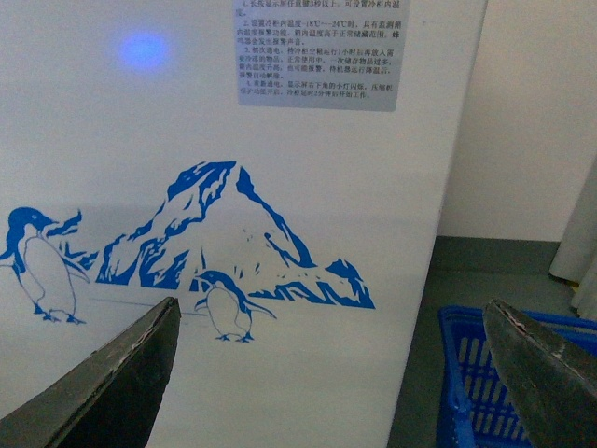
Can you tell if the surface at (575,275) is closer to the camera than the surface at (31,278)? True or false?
false
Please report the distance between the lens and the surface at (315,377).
Around 0.37 metres.
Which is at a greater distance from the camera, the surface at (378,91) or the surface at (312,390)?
The surface at (312,390) is more distant.
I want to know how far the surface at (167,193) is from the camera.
Close to 0.29 metres.
